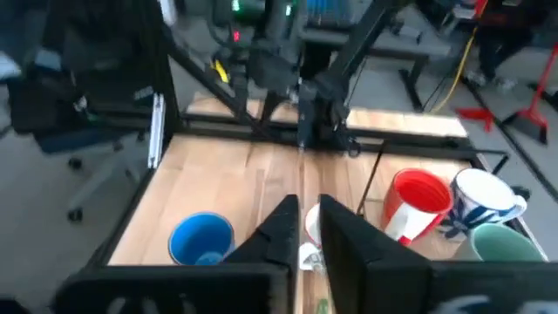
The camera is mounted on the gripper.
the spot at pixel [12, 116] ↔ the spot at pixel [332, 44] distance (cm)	119.9
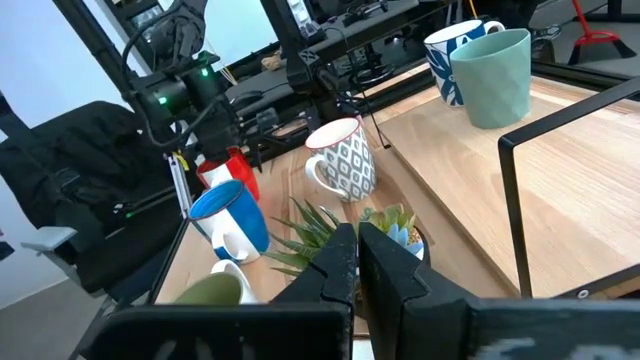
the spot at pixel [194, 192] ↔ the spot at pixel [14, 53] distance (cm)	242.3
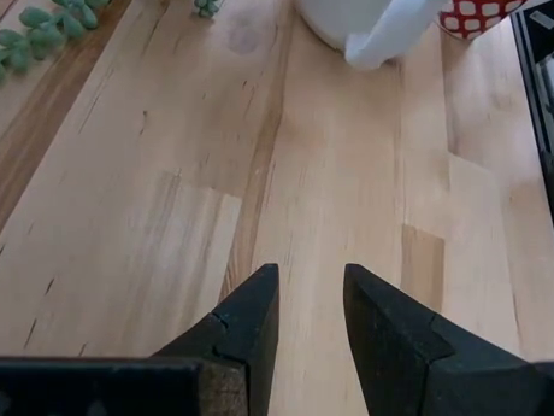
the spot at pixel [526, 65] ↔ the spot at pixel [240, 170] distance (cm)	32.7
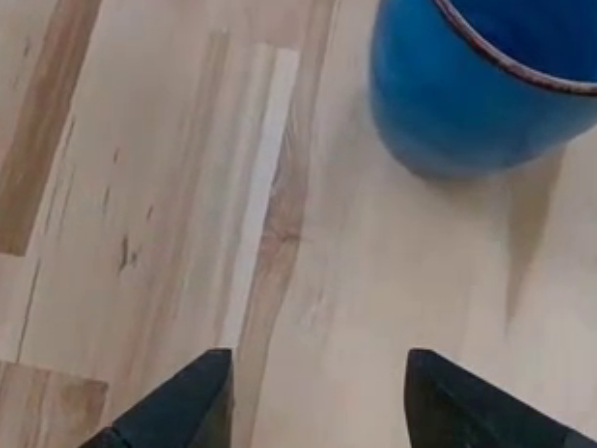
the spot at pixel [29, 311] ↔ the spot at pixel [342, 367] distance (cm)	12.1
